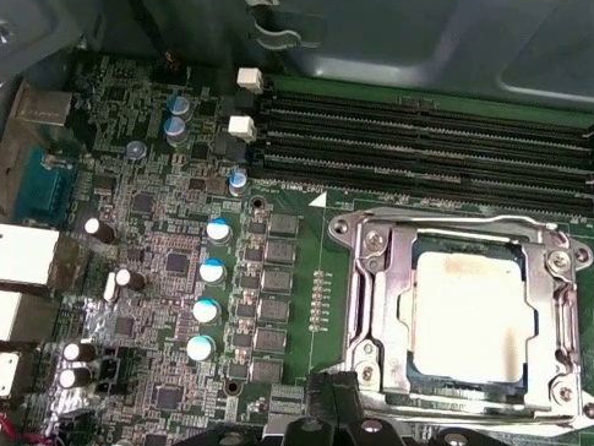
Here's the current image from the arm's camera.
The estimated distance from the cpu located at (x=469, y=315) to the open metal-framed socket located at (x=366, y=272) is 3.9 cm.
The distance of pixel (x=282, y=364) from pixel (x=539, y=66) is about 14.7 cm.
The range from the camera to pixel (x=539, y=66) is 18.2 cm.
